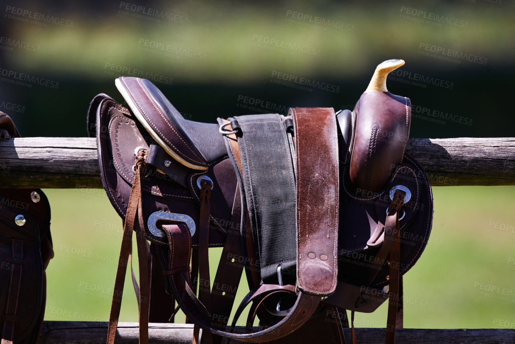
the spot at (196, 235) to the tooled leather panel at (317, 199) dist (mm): 225
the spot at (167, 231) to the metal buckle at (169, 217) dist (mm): 30
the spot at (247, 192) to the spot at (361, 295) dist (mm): 271
